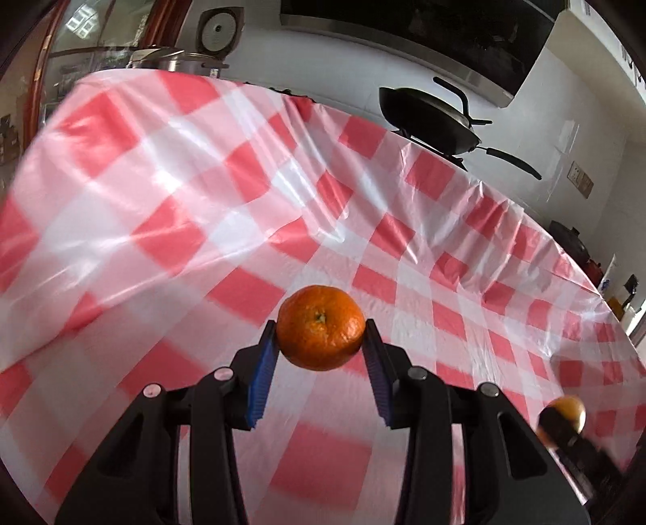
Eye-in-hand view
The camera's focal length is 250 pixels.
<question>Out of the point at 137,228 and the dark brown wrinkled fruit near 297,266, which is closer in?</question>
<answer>Dark brown wrinkled fruit not visible.</answer>
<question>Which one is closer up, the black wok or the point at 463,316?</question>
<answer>The point at 463,316.</answer>
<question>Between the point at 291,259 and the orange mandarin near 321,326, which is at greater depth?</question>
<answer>The point at 291,259.</answer>
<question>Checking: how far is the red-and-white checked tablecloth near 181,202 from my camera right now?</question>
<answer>18.9 centimeters.</answer>
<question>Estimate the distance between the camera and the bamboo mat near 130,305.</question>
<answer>Not in the image.</answer>
